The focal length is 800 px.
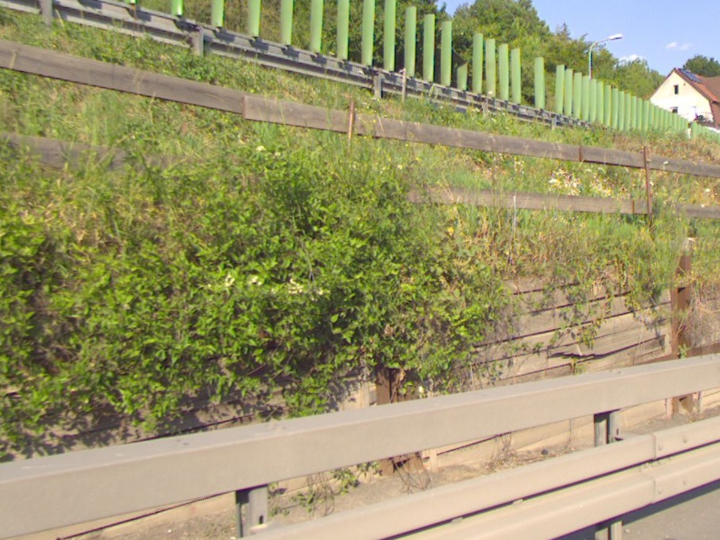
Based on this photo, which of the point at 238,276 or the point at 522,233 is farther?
the point at 522,233

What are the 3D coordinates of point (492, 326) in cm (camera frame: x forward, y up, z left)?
(524, -36, -88)

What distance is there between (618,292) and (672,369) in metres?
1.14

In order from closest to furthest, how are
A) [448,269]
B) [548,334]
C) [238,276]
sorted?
[238,276]
[448,269]
[548,334]

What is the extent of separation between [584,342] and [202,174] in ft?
12.1

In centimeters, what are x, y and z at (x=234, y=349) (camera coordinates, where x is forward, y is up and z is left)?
(427, -40, 65)

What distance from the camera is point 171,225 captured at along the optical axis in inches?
173

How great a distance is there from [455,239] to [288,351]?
1938 mm

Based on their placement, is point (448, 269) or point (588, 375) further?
point (588, 375)

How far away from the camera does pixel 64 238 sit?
391 centimetres

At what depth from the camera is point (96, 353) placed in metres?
3.75

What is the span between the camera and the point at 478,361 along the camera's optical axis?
5808 millimetres

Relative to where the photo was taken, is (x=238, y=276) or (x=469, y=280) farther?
(x=469, y=280)

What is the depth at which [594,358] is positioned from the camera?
671 cm

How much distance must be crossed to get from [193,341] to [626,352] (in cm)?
442

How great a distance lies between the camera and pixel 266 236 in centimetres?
445

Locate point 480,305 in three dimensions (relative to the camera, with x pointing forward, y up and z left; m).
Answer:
(5.38, -0.23, -0.82)

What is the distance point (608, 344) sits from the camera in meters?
6.72

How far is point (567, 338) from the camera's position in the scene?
254 inches

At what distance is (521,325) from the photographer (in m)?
6.06

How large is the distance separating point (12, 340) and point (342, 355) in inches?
75.2

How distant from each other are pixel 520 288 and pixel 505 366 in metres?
0.59

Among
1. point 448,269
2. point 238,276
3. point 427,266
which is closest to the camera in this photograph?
point 238,276
